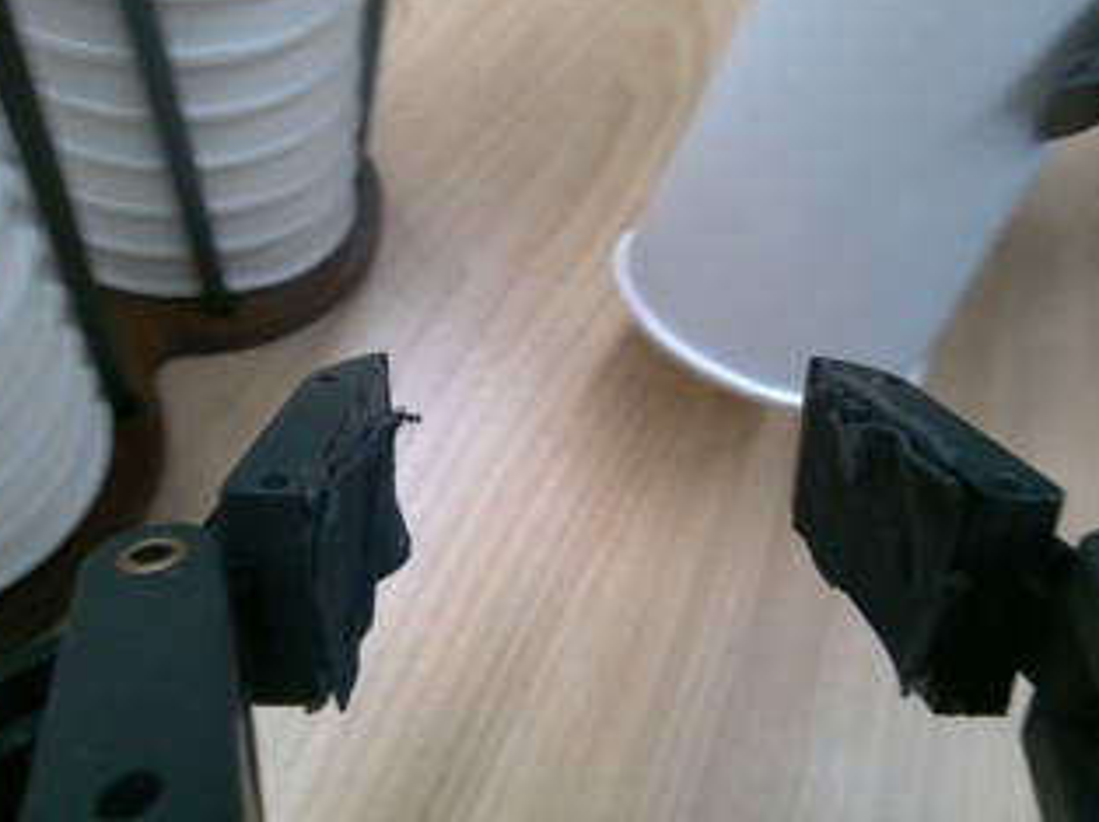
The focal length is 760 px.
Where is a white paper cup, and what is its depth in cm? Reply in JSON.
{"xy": [852, 166], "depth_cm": 15.0}
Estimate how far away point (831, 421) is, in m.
0.091
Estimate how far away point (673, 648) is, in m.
0.188
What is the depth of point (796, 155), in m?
0.155
